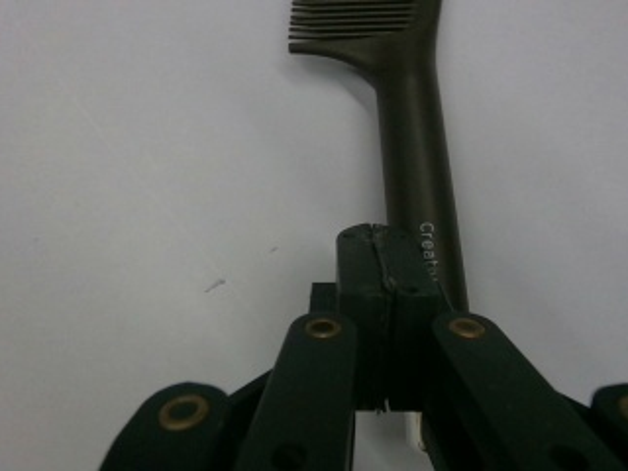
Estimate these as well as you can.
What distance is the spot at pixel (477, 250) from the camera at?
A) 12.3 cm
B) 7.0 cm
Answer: A
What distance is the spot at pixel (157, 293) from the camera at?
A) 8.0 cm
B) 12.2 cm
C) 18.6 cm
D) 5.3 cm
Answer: B
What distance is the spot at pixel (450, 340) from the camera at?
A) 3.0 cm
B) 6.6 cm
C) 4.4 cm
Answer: B
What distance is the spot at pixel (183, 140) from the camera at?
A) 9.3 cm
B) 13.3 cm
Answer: B
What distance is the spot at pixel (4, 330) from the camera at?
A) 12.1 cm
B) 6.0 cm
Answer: A
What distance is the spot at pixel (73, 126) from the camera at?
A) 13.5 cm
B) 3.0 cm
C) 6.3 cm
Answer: A
